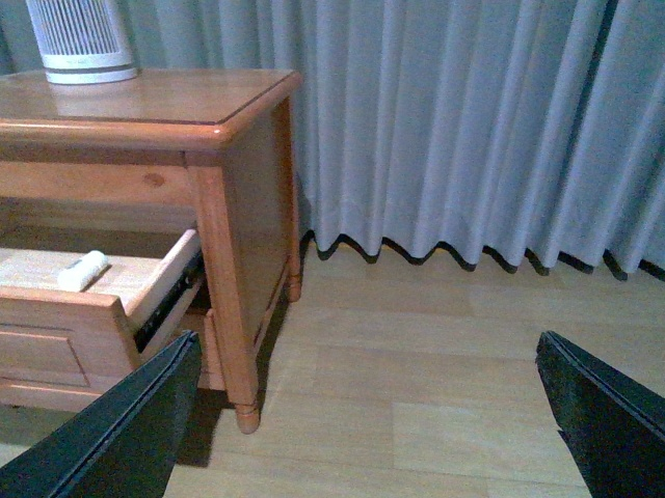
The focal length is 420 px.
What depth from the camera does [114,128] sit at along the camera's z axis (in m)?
0.40

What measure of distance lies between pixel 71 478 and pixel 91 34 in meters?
0.72

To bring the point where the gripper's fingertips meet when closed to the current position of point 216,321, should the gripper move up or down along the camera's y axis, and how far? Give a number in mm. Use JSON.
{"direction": "down", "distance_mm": 61}

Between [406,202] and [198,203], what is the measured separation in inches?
27.45

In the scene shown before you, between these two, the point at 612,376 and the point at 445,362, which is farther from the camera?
the point at 445,362

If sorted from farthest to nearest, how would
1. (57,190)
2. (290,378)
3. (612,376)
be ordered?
(290,378), (57,190), (612,376)

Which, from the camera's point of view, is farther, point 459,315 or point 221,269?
point 459,315

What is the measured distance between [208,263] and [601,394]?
0.44 meters

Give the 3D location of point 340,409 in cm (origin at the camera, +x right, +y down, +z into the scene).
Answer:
(1.3, 26.8, 71.1)

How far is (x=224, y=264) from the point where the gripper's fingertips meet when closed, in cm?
39.1

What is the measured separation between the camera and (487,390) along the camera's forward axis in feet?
2.47

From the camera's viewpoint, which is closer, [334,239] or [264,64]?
[264,64]

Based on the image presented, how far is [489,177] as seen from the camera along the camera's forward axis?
0.95 meters

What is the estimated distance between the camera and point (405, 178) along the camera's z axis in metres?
1.01

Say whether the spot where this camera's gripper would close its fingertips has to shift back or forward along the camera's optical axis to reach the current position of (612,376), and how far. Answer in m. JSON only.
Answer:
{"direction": "back", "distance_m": 0.020}

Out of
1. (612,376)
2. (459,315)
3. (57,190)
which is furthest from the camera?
(459,315)

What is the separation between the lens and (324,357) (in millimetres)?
818

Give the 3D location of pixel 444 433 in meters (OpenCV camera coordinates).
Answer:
(0.182, 0.294, 0.674)

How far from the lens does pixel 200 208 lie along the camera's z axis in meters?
0.43

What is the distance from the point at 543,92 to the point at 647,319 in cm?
57.1

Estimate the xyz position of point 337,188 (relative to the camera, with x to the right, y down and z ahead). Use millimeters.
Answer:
(11, -164, 1035)

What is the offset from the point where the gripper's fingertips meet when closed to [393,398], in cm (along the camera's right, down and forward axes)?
(9.9, 23.5, 63.2)

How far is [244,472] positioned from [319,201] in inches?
24.82

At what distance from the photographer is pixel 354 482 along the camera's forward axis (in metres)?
0.60

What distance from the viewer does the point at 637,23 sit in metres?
0.78

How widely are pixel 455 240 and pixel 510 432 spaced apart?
0.52m

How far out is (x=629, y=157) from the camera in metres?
0.89
